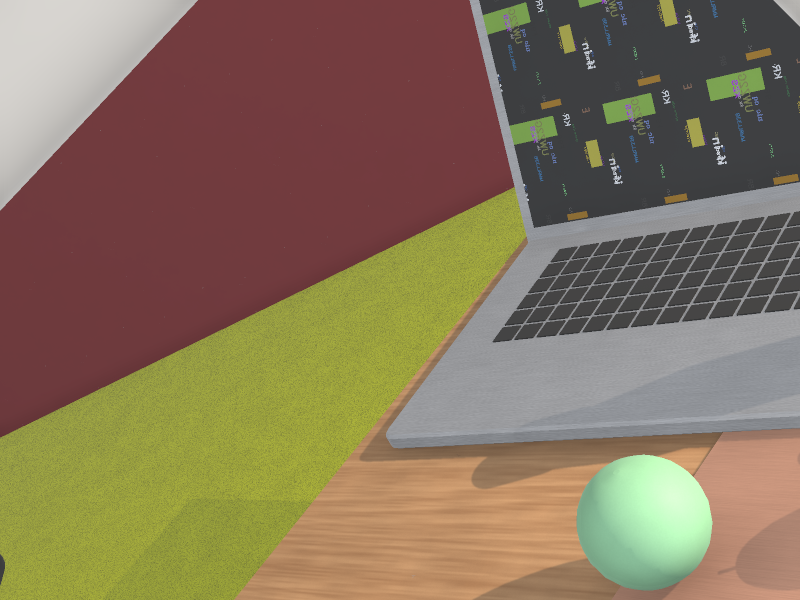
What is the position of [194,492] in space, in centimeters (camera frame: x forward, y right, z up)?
(301.6, -42.3, -39.6)

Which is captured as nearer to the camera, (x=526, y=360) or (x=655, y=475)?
(x=655, y=475)

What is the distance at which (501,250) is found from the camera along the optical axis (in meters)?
3.269

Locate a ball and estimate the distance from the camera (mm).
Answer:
[644,522], 698 mm

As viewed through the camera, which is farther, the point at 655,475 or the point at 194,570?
the point at 194,570

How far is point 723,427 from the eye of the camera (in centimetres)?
81.5

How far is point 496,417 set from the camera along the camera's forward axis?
93.1cm

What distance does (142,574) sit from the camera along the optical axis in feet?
9.294

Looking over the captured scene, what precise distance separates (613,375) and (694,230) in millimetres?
157

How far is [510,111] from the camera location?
43.66 inches

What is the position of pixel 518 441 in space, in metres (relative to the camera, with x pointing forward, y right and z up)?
(0.913, 0.074, -0.088)

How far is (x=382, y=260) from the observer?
3560mm

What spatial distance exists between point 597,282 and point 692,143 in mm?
117

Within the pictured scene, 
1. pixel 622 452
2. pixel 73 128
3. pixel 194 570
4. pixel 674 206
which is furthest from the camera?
pixel 194 570

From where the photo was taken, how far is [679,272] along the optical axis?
97.0 cm

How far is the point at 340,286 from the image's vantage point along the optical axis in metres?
3.554

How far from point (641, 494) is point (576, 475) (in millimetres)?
158

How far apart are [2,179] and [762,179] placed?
611 millimetres
